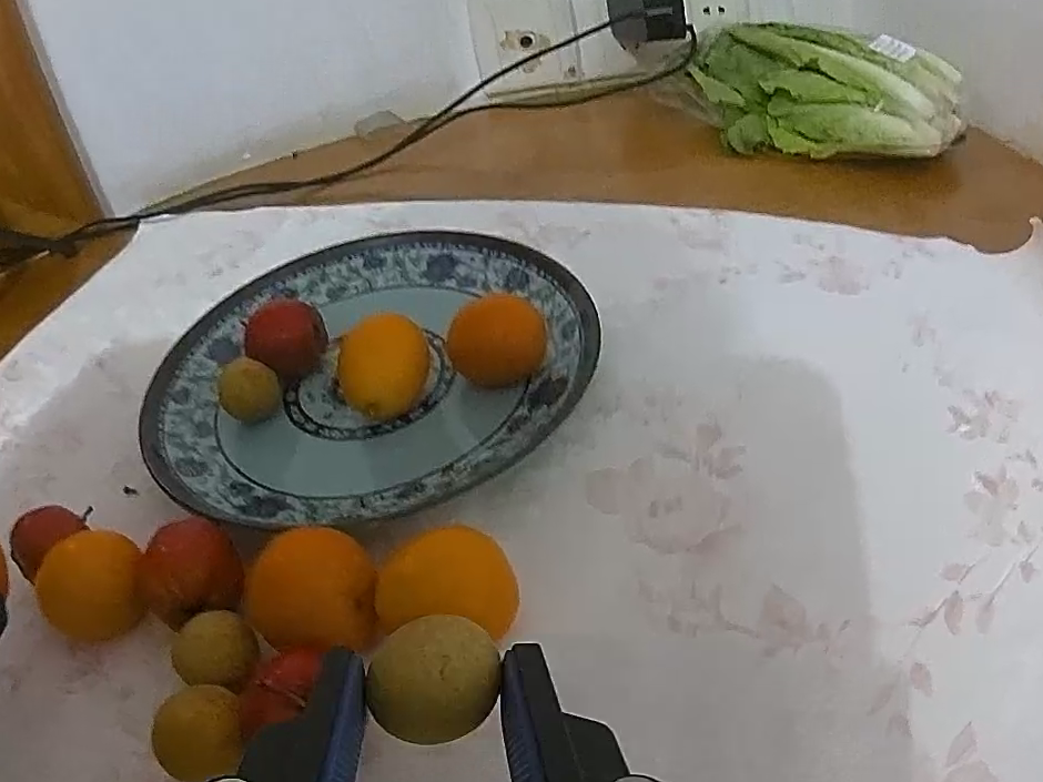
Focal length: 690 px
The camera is 15.9 cm above the work surface.
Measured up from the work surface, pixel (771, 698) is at 0.0 cm.
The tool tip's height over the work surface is 4.1 cm.
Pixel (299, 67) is 6.4 cm above the work surface.
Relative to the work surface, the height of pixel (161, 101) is 7.4 cm.
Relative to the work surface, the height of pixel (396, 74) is 3.7 cm.
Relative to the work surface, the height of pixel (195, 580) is 2.3 cm.
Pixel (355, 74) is 4.6 cm above the work surface.
